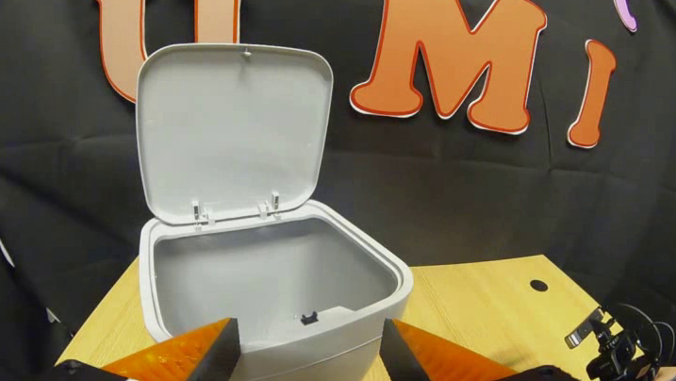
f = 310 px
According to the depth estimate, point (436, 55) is 17.2 inches from the camera.
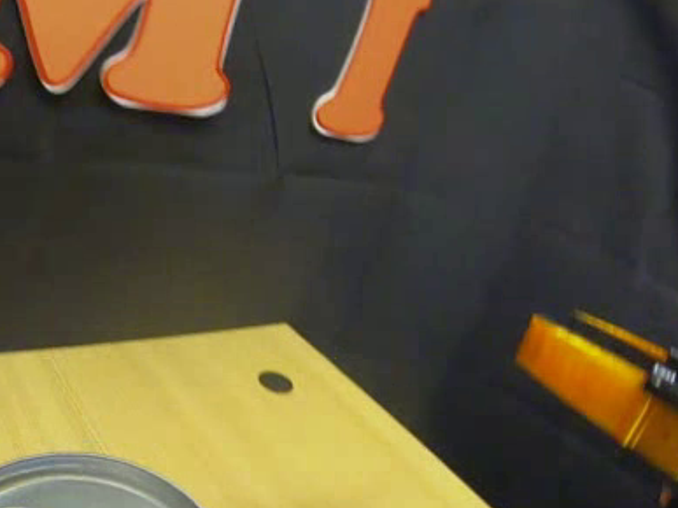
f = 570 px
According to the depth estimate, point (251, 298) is 36.3 inches from the camera.
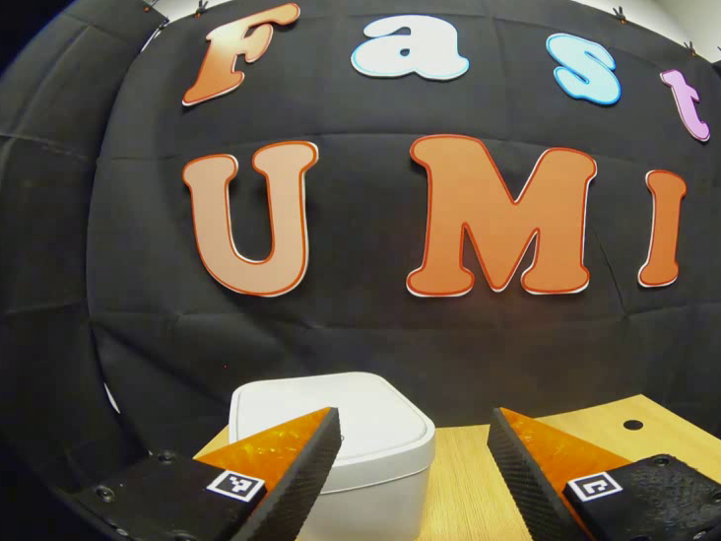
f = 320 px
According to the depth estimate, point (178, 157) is 23.6 inches from the camera.
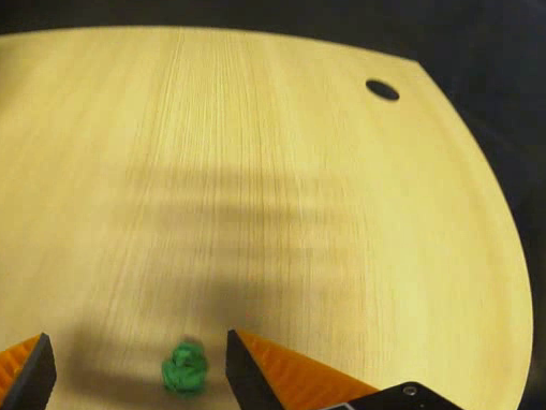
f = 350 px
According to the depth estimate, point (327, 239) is 10.6 inches from the camera.
